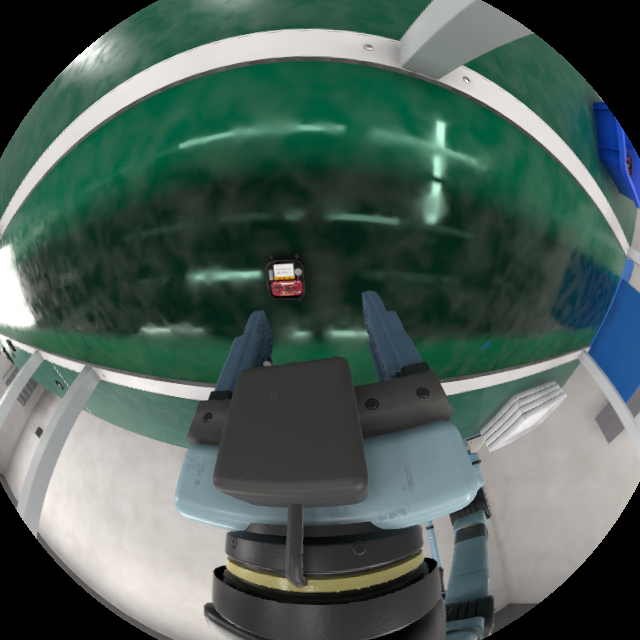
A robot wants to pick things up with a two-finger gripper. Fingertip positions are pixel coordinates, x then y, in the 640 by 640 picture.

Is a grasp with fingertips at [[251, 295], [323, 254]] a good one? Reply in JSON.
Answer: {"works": true}

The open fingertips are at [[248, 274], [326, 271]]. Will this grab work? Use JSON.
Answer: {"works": true}

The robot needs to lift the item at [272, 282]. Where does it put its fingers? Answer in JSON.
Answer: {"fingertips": [[257, 277], [316, 276]]}

